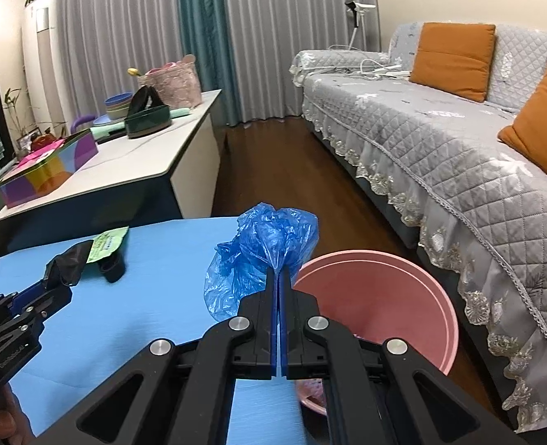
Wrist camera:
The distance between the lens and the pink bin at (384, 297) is 376mm.
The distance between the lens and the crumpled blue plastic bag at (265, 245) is 128mm.
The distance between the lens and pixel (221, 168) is 1354mm.
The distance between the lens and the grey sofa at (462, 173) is 368mm.
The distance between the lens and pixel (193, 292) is 296mm.
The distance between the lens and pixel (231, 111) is 1979mm.
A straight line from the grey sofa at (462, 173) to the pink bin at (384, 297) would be 272mm long.
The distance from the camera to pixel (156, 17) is 1398mm.
